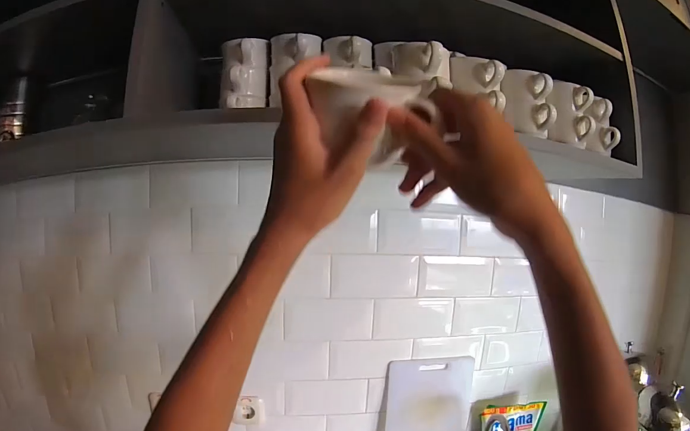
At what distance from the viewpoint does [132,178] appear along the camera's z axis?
71.0 centimetres

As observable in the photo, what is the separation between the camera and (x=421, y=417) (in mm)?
810

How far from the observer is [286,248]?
25.3 centimetres

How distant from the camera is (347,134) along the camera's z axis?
0.799 ft

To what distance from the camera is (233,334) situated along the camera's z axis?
23.4cm

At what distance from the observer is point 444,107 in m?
0.24

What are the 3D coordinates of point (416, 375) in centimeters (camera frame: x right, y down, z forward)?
(18.1, 37.9, 81.5)

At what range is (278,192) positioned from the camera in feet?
0.86

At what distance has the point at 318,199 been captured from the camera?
0.831ft

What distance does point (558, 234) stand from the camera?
7.60 inches
